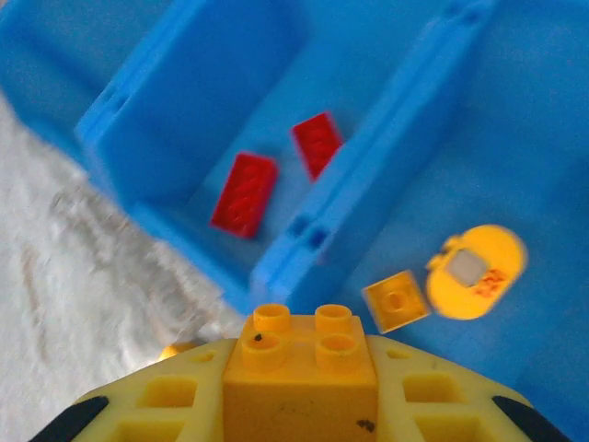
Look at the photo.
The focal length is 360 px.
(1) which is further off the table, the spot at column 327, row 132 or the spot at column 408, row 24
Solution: The spot at column 408, row 24.
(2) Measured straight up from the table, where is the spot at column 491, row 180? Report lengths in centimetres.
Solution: About 0.0 cm.
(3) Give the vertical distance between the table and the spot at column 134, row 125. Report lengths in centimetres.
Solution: About 9.9 cm.
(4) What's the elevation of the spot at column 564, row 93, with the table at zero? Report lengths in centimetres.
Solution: About 5.5 cm.
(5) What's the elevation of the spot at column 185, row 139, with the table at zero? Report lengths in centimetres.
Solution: About 5.4 cm.
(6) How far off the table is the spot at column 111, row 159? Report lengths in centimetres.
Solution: About 9.8 cm.
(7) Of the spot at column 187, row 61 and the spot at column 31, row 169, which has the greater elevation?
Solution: The spot at column 187, row 61.
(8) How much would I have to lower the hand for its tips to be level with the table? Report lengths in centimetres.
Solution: About 18.1 cm.
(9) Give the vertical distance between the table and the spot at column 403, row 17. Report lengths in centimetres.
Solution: About 6.2 cm.
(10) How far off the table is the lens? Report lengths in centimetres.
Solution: About 27.7 cm.
